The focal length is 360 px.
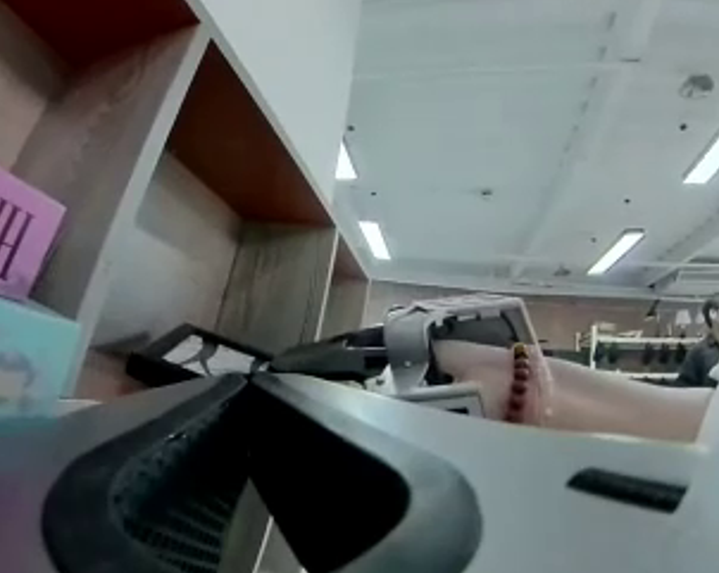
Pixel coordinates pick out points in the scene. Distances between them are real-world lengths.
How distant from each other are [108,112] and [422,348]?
22.6 cm

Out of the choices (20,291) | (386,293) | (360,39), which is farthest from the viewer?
(386,293)

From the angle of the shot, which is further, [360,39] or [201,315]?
[360,39]

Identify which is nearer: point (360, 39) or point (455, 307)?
point (455, 307)

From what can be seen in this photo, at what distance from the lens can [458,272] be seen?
16.944ft

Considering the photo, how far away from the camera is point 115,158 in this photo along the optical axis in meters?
0.131

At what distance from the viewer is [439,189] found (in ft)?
10.963

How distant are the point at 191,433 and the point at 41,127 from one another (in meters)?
0.227

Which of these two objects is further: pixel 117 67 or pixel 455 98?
pixel 455 98

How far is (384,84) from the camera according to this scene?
2168 millimetres

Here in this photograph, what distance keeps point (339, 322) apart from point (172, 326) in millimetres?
348

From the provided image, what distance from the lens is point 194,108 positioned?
0.225 meters

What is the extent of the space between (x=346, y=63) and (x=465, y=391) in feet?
3.059

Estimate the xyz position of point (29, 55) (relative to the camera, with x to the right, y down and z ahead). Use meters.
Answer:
(-0.213, -0.150, 0.139)

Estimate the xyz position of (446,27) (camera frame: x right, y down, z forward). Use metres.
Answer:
(0.568, -1.383, 1.731)

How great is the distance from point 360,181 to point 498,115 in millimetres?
1377

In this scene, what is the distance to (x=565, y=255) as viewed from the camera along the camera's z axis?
4.439 meters

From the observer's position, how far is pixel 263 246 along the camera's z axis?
0.447m

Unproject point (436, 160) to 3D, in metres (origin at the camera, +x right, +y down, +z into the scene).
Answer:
(0.671, -1.010, 2.937)

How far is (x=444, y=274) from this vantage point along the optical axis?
5.227 meters

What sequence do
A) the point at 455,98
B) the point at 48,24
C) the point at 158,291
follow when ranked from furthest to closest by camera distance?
the point at 455,98 → the point at 158,291 → the point at 48,24

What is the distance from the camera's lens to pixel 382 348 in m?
0.254

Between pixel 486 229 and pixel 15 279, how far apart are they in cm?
425.0
